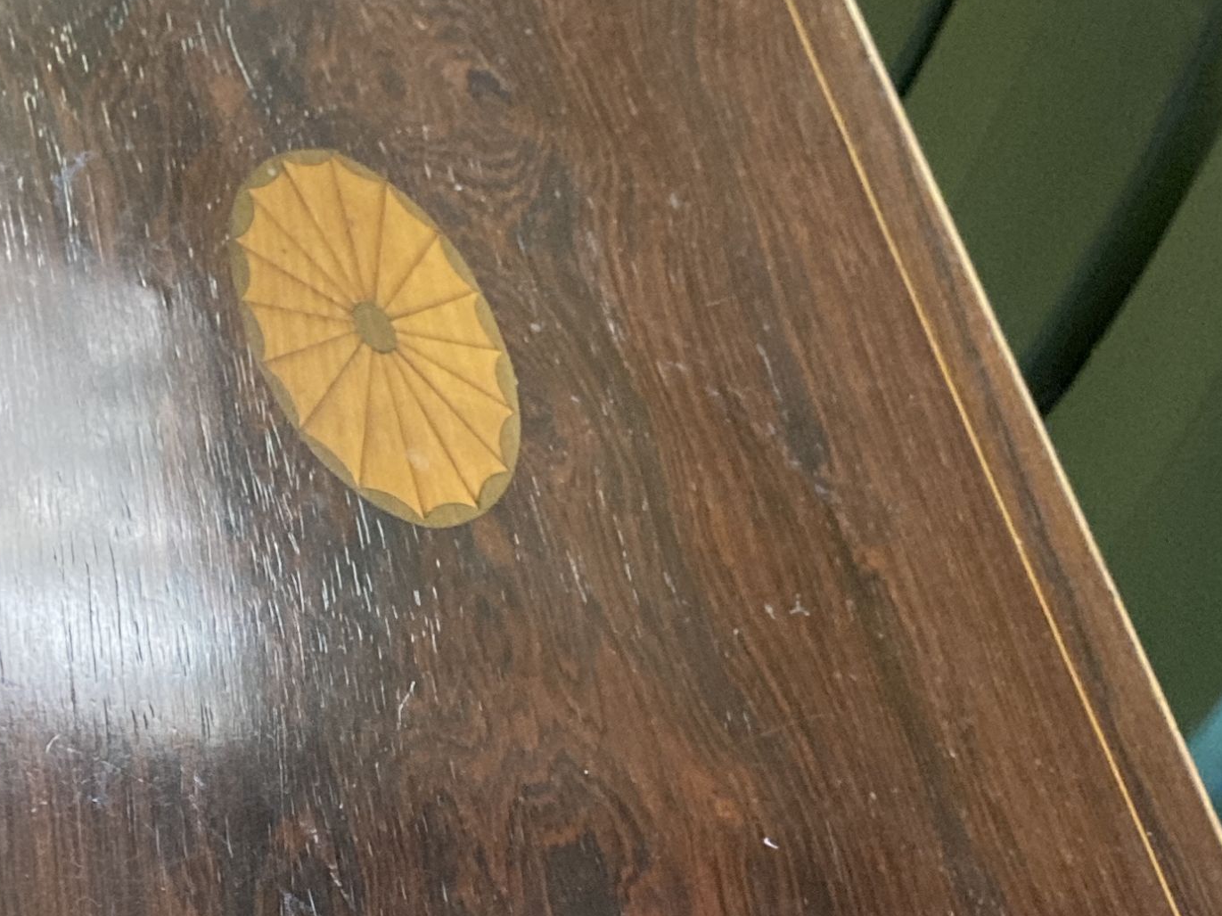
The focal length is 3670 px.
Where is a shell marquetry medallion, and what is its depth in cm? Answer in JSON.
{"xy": [373, 339], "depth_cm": 88.6}
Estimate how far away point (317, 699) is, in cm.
80.5
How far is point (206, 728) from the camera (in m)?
0.784
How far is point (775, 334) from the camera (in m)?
0.967
